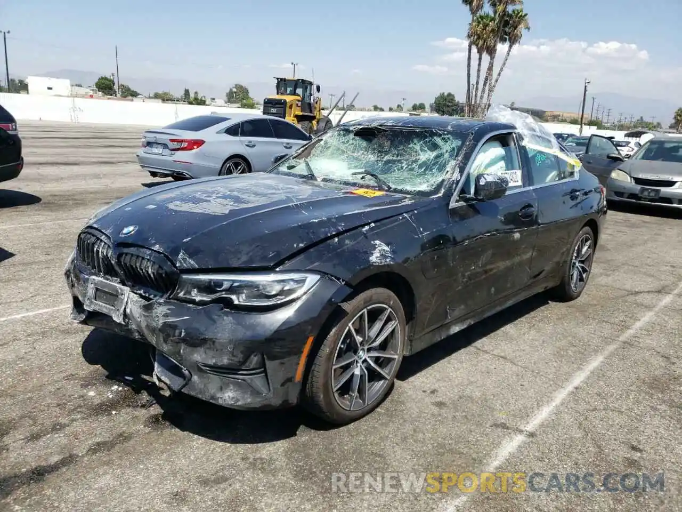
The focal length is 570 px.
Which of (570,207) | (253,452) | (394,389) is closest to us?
(253,452)

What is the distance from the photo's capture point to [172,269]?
284cm

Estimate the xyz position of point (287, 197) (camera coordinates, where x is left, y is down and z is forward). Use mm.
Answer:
(336, -370, 3602)

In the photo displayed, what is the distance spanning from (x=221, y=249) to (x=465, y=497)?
168cm

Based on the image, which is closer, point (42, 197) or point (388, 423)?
point (388, 423)

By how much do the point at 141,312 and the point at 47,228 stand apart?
18.1ft

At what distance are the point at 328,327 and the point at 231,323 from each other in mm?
508

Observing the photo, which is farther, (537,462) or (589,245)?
(589,245)

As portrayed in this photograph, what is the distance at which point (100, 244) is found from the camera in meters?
3.21

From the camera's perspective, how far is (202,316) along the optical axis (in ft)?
8.95

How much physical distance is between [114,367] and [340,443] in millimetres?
1627

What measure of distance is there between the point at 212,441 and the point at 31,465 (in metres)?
0.84

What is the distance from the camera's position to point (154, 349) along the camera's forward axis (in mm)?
2928

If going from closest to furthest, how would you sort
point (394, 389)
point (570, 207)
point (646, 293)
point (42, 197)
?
point (394, 389), point (570, 207), point (646, 293), point (42, 197)

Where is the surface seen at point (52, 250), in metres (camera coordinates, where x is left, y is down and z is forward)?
(3.26, -0.06, 6.42)

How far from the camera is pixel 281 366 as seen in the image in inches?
108

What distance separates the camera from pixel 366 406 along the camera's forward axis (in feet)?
10.7

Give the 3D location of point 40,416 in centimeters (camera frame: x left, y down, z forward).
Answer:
(164, 87, 310)

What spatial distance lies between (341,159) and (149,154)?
7300mm

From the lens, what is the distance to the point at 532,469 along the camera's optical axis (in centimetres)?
294

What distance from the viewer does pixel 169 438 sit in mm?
2982

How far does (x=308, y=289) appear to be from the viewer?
2789 millimetres
